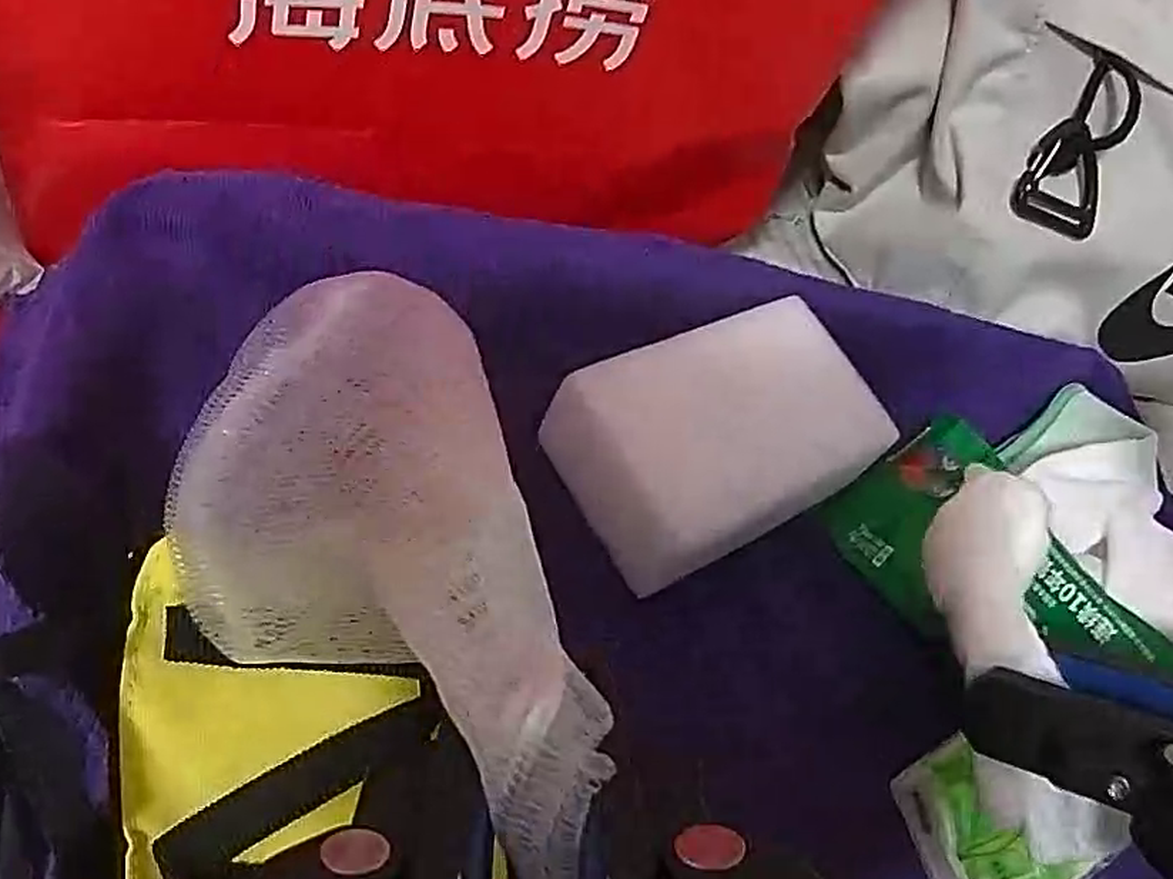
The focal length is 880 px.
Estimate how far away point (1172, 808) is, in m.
0.11
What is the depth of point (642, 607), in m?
0.21
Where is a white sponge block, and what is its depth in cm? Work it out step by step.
Pixel: (717, 438)
Edges: (662, 341), (774, 529)
Size in pixels = sqrt((774 - 662)^2 + (529 - 341)^2) = 219 px
Real size: about 5.3 cm
Distance from the camera = focal length * real size / size in pixels = 880 * 5.3 / 219 = 21.3 cm
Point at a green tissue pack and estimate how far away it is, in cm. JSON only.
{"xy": [894, 529], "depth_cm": 22.8}
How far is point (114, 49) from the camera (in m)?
0.17
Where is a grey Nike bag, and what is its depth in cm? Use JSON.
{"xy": [1109, 167], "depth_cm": 23.4}
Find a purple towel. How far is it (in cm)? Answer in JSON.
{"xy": [724, 680], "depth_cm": 20.4}
